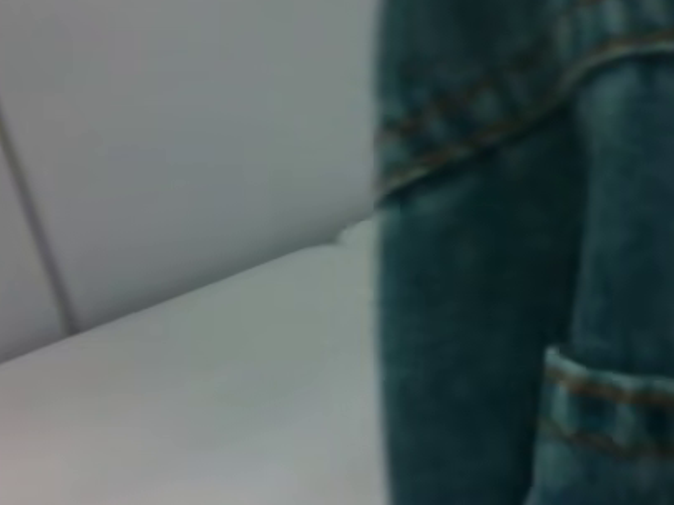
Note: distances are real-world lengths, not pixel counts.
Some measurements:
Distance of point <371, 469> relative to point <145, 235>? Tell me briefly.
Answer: Best guess: 0.33 m.
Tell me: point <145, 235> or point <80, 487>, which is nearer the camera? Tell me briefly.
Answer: Point <80, 487> is nearer the lens.
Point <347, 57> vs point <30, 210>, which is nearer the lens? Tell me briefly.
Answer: That would be point <30, 210>.
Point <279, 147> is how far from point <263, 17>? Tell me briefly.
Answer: Best guess: 0.10 m.
